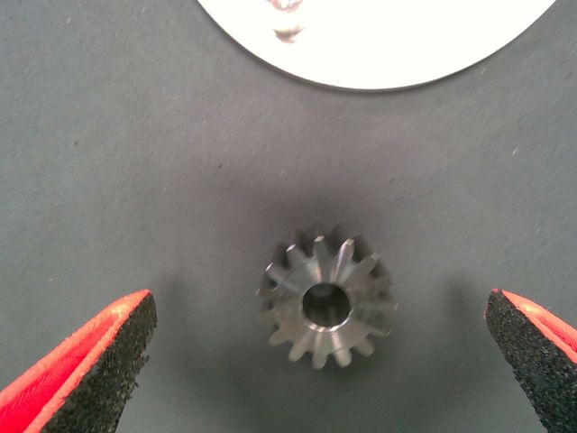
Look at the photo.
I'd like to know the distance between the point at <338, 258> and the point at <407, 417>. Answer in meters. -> approximately 0.083 m
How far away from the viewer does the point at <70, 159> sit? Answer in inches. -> approximately 4.9 in
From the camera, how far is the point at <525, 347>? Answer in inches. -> approximately 3.2 in
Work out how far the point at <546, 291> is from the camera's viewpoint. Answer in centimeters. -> approximately 12.7 cm
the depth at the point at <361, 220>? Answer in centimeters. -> approximately 12.4 cm
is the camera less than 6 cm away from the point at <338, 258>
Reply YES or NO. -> NO
